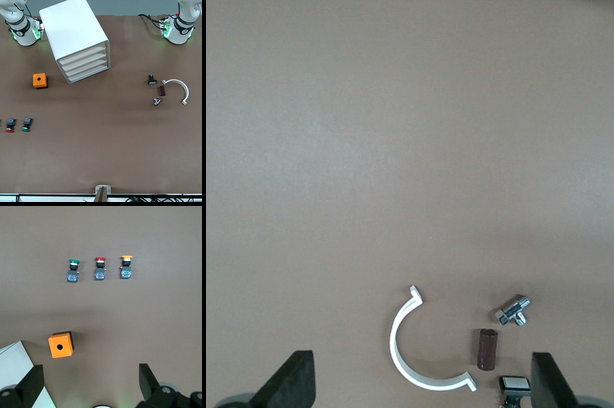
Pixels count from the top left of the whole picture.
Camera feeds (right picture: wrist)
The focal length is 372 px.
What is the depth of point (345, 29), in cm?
54.9
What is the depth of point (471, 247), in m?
0.60
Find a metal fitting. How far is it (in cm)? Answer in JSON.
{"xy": [514, 311], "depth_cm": 59.6}
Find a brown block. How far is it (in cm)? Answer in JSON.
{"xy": [487, 349], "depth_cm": 59.6}
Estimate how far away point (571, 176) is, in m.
0.59
